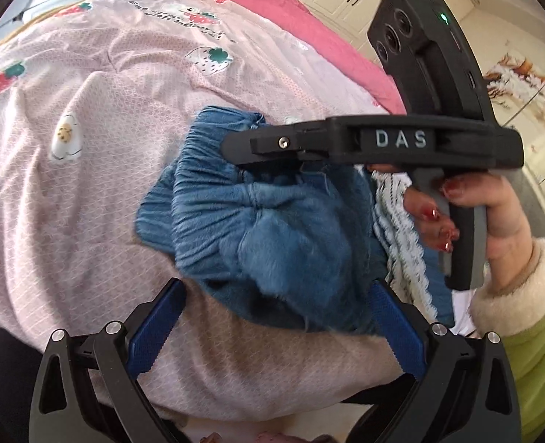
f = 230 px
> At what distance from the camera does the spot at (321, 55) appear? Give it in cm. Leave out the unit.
61.1
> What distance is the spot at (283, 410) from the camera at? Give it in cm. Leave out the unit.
14.2
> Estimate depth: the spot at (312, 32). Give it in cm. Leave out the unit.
57.9
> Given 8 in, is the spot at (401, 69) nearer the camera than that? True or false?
True.
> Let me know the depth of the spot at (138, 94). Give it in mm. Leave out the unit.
152
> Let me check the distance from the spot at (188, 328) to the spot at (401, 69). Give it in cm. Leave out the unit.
19.8
